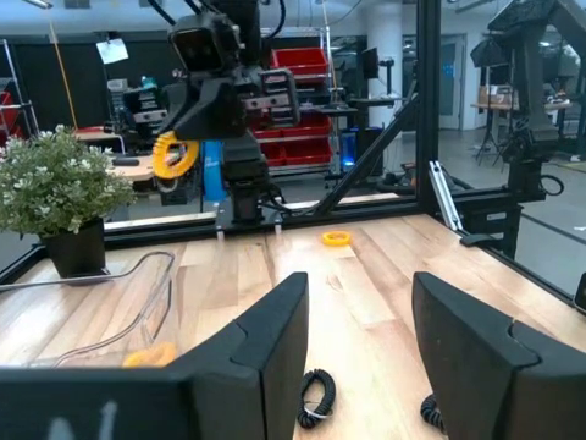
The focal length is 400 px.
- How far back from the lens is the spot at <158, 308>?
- The camera is 21 inches from the spot at <158, 308>.
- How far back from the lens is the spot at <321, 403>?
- The camera is 13 inches from the spot at <321, 403>.
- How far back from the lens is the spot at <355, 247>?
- The camera is 26 inches from the spot at <355, 247>.
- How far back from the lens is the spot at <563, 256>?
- The camera is 92 inches from the spot at <563, 256>.
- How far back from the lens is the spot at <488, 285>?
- The camera is 20 inches from the spot at <488, 285>.
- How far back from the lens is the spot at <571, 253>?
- The camera is 93 inches from the spot at <571, 253>.
